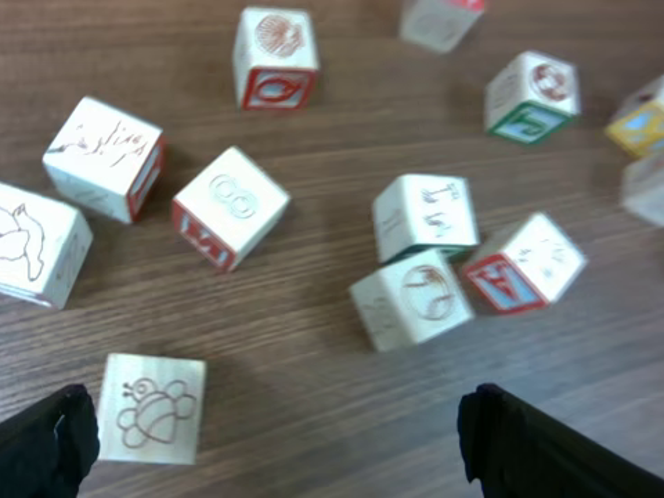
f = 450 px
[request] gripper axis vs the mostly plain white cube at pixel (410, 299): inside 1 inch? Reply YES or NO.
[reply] NO
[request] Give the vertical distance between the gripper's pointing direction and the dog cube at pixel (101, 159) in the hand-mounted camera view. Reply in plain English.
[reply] Around 1.3 inches up, I think.
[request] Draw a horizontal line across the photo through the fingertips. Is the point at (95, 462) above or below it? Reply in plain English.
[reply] In the photo, the point at (95, 462) is below the fingertips.
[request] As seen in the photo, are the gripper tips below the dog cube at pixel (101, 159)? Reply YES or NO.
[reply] YES.
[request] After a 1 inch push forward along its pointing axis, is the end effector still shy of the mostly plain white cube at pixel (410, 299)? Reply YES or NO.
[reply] YES
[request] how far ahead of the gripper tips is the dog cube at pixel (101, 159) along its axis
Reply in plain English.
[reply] About 3.3 inches.
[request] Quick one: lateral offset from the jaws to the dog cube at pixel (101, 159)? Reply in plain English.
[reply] Roughly 2.5 inches left.
